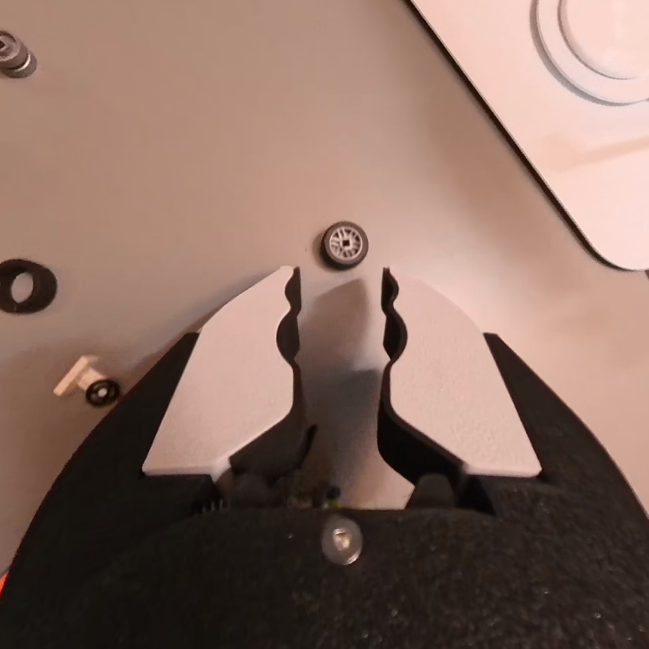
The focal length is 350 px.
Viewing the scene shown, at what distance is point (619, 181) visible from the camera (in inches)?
6.59

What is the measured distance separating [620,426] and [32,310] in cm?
26.7

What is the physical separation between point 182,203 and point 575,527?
167mm

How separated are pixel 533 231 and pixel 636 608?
16.0cm

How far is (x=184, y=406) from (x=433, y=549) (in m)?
0.053

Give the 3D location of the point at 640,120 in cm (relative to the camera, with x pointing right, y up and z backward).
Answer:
(16.8, 10.9, -16.9)

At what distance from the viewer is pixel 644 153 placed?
16.9cm

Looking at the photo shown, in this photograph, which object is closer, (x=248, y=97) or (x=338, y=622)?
(x=338, y=622)

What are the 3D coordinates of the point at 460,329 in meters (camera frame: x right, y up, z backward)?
(0.037, -0.001, -0.094)

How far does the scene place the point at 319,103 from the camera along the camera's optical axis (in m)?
0.162

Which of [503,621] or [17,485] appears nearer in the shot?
[503,621]

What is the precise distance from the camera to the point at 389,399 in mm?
76

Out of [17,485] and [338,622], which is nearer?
[338,622]

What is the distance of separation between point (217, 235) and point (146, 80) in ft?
0.262

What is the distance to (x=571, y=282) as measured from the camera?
0.169m

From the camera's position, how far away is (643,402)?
170 mm

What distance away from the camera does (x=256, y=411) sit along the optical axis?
0.075 m

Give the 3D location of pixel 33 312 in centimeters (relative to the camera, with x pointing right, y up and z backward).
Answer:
(-11.8, 0.6, -15.0)

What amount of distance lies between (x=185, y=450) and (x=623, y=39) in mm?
265

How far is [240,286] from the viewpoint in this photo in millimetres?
157

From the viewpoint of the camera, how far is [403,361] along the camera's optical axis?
8.5cm
